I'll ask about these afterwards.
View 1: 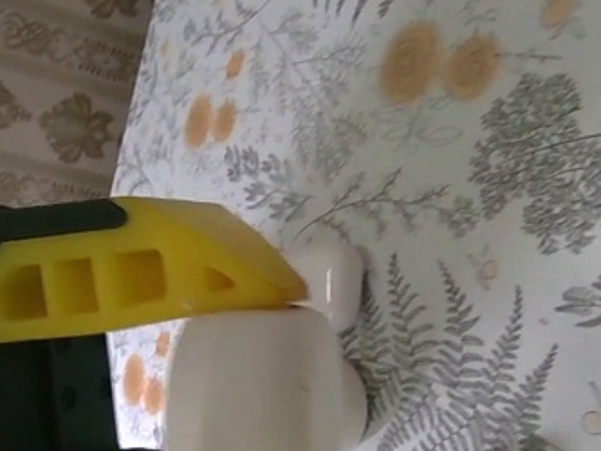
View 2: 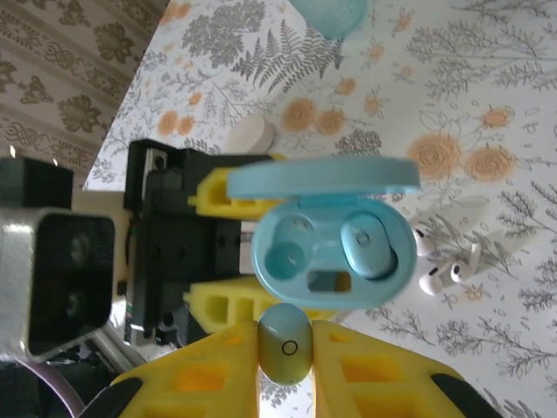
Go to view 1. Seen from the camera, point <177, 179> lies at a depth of 53.6 cm.
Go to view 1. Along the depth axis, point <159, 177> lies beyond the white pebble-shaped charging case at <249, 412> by 45.0 cm.
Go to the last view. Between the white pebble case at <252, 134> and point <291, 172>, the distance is 28.0 cm.
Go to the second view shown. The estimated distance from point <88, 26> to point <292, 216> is 63.3 cm.
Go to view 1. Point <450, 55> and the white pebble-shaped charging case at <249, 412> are 24.7 cm apart.
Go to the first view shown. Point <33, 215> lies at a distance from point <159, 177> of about 43.6 cm.
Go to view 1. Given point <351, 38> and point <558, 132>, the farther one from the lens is point <351, 38>.
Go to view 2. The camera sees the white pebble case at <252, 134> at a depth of 36.0 cm.
